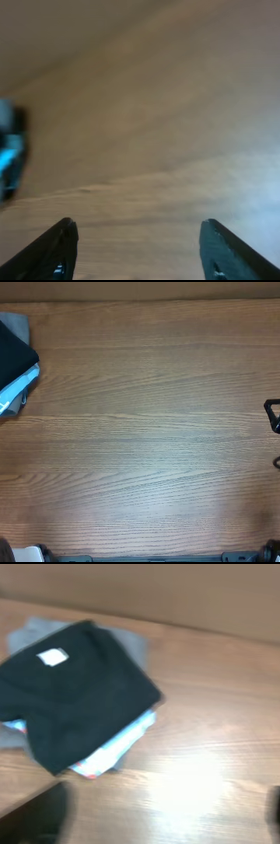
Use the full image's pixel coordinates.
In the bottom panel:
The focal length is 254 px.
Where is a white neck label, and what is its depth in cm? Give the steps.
Position in the image: (53, 657)
Edge pixels: (42, 661), (65, 652)
Size in the image = √((65 − 42)² + (661 − 652)²) = 25 px
Actual size ≈ 3.8 cm
Distance from the camera = focal length × actual size / size in the image = 254 × 3.8 / 25 = 38.6 cm
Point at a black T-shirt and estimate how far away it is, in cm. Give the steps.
Position in the image: (71, 692)
Edge pixels: (28, 647), (100, 746)
Size in the image = √((100 − 28)² + (746 − 647)²) = 122 px
Actual size ≈ 20.3 cm
Distance from the camera = focal length × actual size / size in the image = 254 × 20.3 / 122 = 42.3 cm
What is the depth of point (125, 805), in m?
0.48
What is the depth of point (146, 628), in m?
0.65
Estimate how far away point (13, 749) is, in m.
0.49
